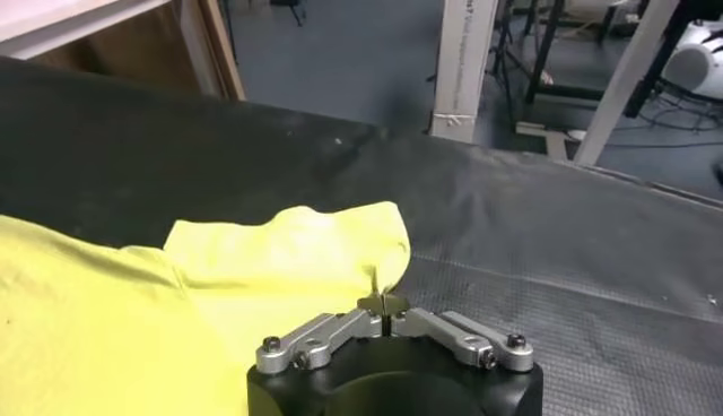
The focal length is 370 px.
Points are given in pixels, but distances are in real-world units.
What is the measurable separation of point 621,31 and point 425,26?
141.1 cm

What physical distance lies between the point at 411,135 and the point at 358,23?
9.444ft

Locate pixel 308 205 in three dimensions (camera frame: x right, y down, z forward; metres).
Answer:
(-0.042, -0.007, 0.289)

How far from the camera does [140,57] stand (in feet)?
3.126

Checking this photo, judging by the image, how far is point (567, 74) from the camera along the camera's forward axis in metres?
2.225

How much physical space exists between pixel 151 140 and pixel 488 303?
0.332 m

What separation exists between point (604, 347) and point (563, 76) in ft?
7.974

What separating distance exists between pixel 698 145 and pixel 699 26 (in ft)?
2.706

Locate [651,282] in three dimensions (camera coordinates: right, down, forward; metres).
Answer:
(0.185, 0.044, 0.236)

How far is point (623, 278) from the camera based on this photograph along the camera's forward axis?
0.238 metres

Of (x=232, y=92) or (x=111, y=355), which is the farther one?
(x=232, y=92)

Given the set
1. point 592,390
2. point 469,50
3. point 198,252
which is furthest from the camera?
point 469,50

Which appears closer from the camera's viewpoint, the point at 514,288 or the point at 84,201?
the point at 514,288

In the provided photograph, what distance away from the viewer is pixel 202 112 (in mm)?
387

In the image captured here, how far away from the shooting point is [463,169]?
317 millimetres

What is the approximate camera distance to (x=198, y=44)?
3.428 feet

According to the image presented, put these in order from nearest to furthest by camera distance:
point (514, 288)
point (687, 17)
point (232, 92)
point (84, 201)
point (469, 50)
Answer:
point (514, 288) → point (84, 201) → point (469, 50) → point (232, 92) → point (687, 17)

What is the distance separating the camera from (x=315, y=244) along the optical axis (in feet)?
0.850

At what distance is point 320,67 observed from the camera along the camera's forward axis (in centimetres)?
233.7

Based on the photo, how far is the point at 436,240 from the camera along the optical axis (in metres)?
0.263

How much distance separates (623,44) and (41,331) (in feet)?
10.726

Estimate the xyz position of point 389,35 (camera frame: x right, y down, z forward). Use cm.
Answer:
(18.9, -128.6, 267.3)

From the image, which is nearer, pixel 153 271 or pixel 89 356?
pixel 89 356
